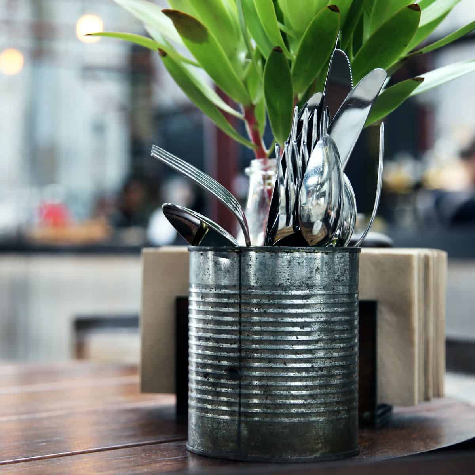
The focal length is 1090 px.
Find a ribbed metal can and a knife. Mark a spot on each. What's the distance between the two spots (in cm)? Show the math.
Ribbed metal can: at (274, 353), depth ≈ 60.5 cm
Knife: at (356, 113), depth ≈ 64.2 cm
Offset across the image ≈ 14.6 cm
Depth offset = 64.2 − 60.5 = 3.7 cm
Straight-line distance = √(offset across the image² + depth offset²) = √(14.6² + 3.7²) = 15.1 cm
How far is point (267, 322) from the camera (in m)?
0.60
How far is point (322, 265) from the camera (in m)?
0.61
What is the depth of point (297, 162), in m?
0.63
